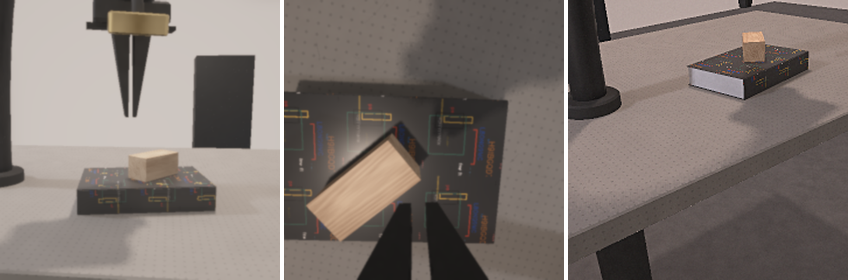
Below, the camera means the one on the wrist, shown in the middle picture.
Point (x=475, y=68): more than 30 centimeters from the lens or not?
no
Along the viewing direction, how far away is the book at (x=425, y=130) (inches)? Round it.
7
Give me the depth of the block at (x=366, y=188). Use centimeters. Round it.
16
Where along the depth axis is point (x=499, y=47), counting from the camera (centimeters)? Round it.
21
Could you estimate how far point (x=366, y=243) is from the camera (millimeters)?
233
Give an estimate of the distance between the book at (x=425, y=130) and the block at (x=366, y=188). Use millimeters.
62
